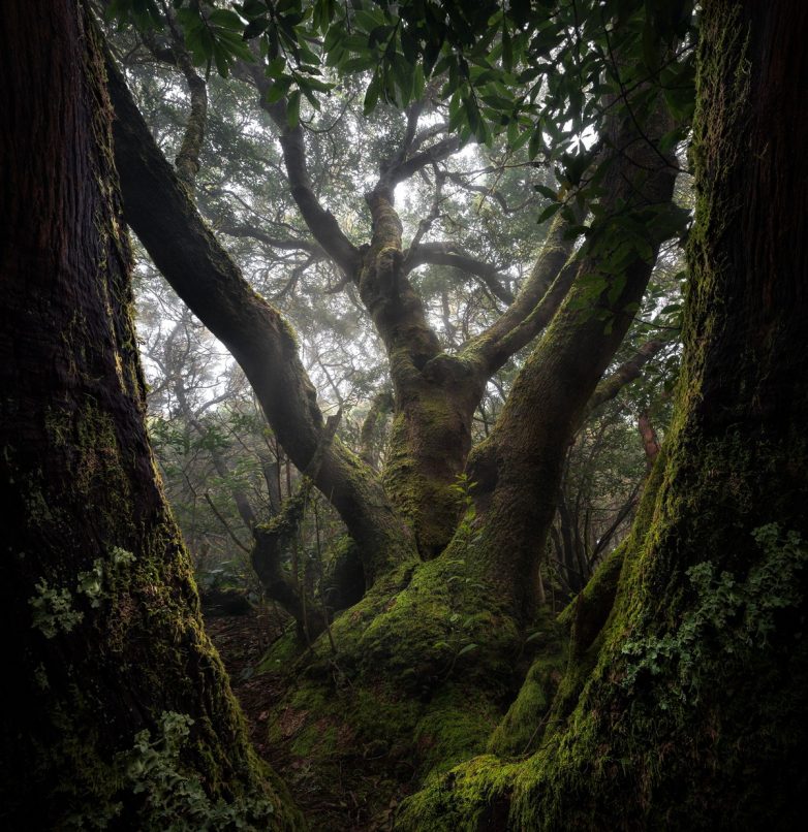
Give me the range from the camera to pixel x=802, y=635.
about 1.47 metres
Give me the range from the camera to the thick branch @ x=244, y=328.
about 3.84 metres
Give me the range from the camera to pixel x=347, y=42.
about 2.65 metres
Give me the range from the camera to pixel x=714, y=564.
about 1.62 metres
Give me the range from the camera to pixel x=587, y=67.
about 2.54 metres
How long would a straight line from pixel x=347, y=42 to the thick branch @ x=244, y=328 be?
about 1.94 metres
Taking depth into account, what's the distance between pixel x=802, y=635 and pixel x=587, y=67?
about 2.57 metres
